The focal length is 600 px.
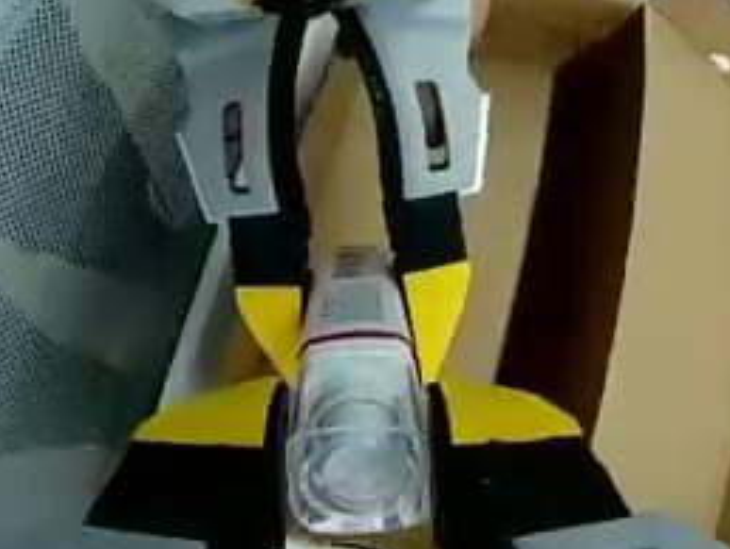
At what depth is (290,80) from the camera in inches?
6.48

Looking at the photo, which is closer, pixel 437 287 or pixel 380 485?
pixel 380 485

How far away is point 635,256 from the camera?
0.246 metres

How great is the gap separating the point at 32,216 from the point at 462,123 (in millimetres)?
239

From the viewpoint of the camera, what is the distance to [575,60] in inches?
13.25

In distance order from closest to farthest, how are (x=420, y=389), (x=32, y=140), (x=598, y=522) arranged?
1. (x=598, y=522)
2. (x=420, y=389)
3. (x=32, y=140)

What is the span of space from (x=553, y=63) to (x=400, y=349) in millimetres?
279

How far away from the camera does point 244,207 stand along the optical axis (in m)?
0.174

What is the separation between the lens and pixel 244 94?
161 mm

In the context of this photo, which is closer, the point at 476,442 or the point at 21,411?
the point at 476,442

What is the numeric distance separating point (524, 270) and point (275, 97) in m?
0.212

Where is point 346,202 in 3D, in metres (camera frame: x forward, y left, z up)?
(0.344, 0.011, 0.042)

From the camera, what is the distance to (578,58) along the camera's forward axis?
0.332 meters

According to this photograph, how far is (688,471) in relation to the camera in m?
0.269

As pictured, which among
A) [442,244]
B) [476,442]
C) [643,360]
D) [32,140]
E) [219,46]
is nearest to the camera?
[476,442]

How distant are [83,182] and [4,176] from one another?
5.1 cm

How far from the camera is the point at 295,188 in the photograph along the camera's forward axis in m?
0.179

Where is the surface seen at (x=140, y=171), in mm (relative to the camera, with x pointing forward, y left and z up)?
(338, 136, 58)

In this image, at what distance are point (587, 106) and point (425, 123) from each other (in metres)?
0.212

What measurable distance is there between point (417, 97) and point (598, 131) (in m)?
0.189

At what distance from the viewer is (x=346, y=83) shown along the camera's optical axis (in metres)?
0.315

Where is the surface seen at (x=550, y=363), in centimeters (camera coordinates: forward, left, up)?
(30.7, -9.7, -5.1)
